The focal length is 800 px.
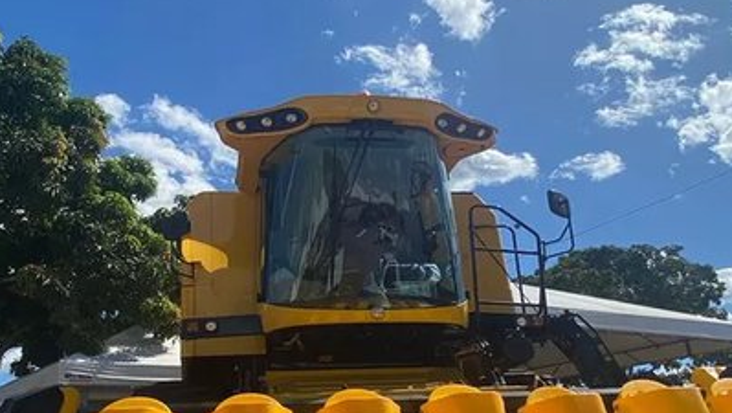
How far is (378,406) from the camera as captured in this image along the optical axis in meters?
3.34

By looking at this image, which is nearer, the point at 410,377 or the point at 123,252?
the point at 410,377

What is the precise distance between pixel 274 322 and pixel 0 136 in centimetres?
1056

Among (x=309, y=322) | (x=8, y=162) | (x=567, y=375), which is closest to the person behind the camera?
(x=309, y=322)

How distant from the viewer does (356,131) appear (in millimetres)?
5286

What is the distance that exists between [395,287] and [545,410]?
5.08 feet

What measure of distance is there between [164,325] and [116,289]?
1.23m

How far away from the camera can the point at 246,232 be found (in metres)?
5.68

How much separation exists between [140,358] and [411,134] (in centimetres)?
790

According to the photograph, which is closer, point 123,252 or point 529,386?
point 529,386

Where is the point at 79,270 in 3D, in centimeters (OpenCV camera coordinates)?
(-490, 111, 1357)

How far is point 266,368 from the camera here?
499cm

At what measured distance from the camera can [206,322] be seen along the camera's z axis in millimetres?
5166

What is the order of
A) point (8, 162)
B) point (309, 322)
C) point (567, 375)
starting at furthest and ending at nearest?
point (8, 162) → point (567, 375) → point (309, 322)

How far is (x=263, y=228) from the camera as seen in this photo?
536cm

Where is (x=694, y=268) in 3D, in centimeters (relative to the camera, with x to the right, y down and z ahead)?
(1544, 298, 3744)

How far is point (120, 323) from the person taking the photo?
46.0 ft

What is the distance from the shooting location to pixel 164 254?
14.6 m

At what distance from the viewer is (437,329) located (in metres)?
4.96

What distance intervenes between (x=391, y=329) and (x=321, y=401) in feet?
3.22

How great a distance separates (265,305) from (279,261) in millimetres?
293

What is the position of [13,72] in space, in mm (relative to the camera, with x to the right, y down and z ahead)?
(-6239, -2340, 14388)
